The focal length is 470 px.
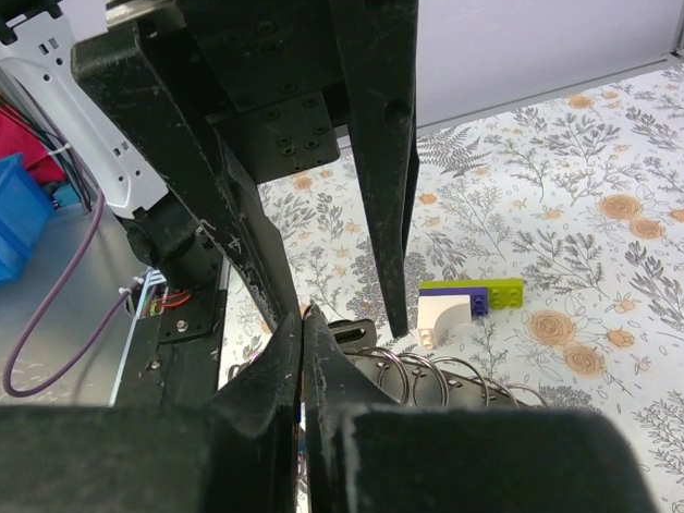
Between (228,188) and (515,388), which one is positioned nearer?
(228,188)

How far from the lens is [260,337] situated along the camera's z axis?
524 mm

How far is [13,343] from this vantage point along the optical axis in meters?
0.614

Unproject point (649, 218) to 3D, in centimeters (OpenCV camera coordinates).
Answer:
(32.1, -4.0, 51.5)

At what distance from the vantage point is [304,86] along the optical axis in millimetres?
154

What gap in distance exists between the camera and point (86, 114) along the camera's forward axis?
0.416 meters

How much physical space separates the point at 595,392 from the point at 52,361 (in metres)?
0.604

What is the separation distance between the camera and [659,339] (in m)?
0.421

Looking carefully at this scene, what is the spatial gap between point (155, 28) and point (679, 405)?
440 millimetres

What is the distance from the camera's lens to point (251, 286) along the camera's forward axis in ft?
0.538

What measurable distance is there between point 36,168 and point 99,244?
0.796ft

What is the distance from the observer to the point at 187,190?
5.75 inches

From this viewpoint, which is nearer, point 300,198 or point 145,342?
point 145,342

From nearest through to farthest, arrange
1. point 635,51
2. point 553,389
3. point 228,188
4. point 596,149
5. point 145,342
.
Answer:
point 228,188 < point 553,389 < point 145,342 < point 596,149 < point 635,51

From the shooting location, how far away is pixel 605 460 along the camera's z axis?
32 mm

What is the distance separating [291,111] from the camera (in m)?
0.165

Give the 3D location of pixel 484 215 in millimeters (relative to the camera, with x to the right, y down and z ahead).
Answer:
(167, -49, 575)

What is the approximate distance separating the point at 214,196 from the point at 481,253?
434 mm

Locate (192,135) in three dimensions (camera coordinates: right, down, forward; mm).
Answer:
(-44, -35, 135)

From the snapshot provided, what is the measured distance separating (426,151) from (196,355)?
425 mm

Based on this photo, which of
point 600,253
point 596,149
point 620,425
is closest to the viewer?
point 620,425

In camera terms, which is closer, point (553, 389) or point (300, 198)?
point (553, 389)

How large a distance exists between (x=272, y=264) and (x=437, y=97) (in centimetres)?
71.1
